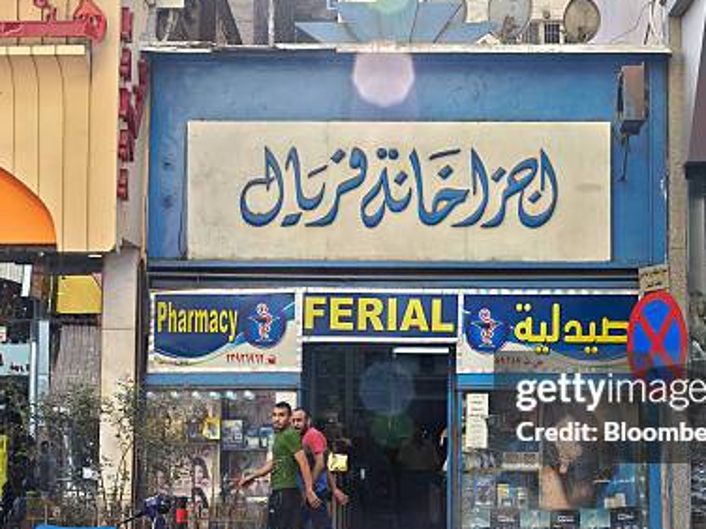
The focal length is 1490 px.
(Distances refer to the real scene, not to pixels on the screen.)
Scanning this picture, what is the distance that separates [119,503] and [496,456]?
14.0 feet

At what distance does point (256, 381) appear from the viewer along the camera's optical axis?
1590 cm

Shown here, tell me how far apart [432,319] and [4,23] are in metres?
5.39

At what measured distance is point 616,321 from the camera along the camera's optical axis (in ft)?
51.7

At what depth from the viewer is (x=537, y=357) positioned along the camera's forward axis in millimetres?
15775

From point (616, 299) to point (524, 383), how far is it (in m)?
1.33

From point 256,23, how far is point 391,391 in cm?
1204

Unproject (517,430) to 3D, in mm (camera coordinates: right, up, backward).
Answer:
(1754, -1774, -15866)

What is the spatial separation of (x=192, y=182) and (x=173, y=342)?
1.76 meters

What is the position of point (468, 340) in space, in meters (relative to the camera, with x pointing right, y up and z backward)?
(1.23, -0.81, -15.81)

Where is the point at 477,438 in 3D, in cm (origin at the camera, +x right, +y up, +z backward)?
(133, -185, -1581)

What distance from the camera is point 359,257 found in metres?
16.1

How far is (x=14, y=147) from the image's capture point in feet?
50.7

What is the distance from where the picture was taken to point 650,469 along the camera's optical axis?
51.5 ft

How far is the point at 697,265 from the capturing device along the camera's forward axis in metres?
16.0

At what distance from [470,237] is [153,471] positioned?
4200 millimetres

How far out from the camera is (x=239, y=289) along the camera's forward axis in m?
16.1

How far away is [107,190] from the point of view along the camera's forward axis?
15.2 metres
